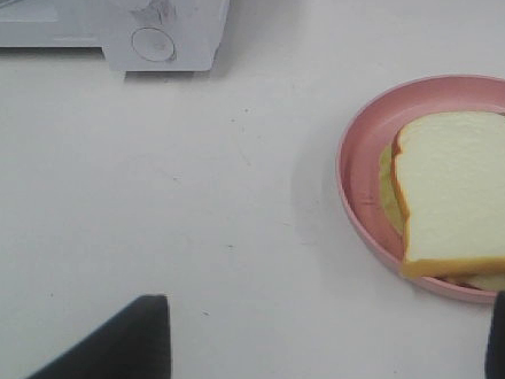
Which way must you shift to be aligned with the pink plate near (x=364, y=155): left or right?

Right

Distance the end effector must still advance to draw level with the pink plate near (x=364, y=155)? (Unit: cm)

Around 33 cm

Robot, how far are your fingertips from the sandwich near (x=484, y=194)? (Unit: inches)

Around 11 in

